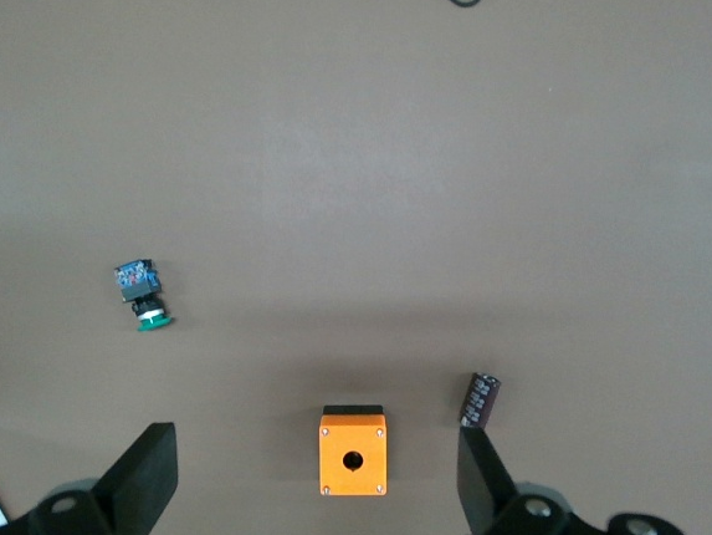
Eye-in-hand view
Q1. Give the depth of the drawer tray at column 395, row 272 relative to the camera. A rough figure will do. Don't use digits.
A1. not in frame

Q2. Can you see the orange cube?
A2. yes

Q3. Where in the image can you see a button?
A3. column 142, row 297

